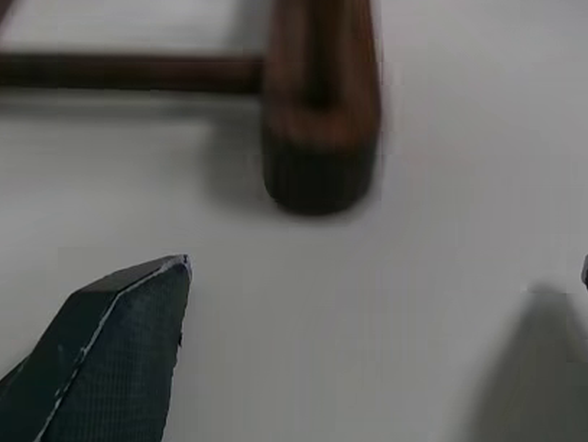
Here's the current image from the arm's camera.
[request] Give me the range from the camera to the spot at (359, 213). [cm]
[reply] It's 11 cm away.
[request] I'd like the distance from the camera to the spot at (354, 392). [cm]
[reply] Somewhere near 9 cm.
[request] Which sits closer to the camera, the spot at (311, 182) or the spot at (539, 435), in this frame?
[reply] The spot at (539, 435), I think.
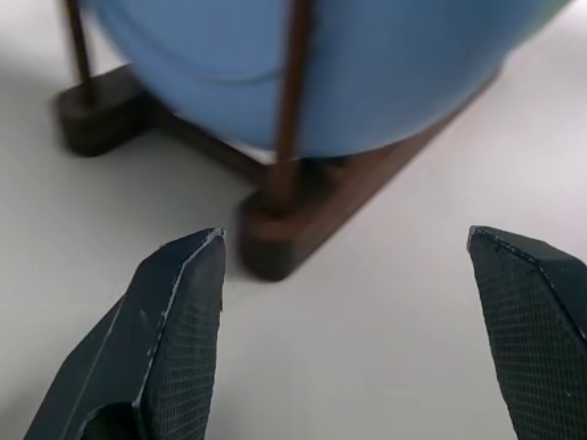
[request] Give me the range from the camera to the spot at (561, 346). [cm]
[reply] It's 7 cm away.
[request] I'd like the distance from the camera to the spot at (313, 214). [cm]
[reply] Somewhere near 16 cm.
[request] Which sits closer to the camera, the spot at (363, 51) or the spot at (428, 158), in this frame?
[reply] The spot at (363, 51), I think.
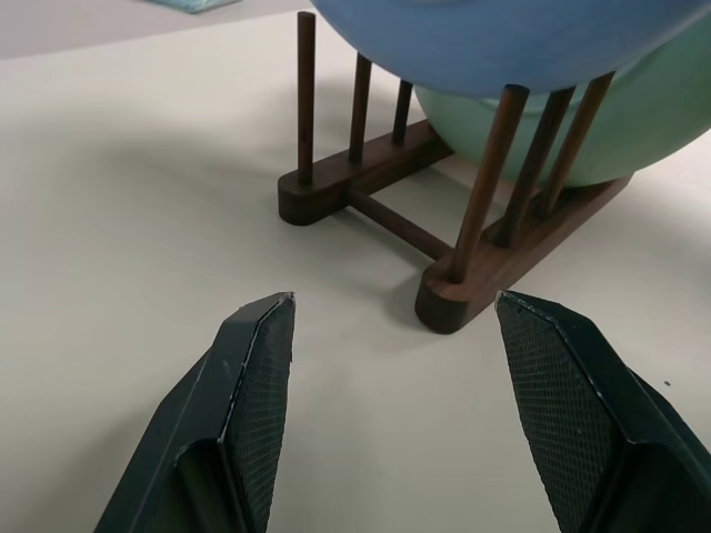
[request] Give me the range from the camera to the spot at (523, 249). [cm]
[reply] It's 19 cm away.
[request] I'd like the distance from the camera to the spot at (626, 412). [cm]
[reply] Somewhere near 6 cm.
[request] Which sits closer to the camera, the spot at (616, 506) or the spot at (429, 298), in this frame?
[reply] The spot at (616, 506), I think.
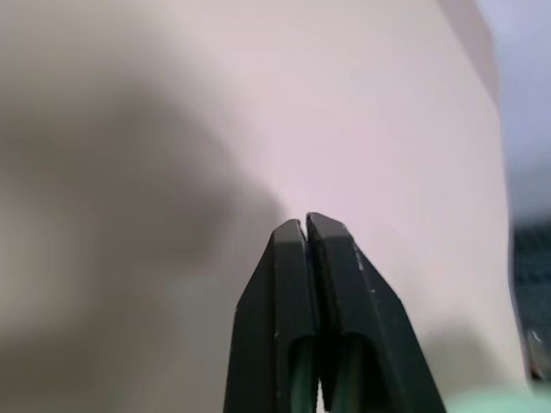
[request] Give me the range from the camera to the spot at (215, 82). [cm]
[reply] It's 11 cm away.
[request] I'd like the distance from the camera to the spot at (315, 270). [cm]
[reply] Somewhere near 7 cm.
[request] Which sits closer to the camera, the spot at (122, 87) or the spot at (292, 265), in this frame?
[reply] The spot at (292, 265), I think.
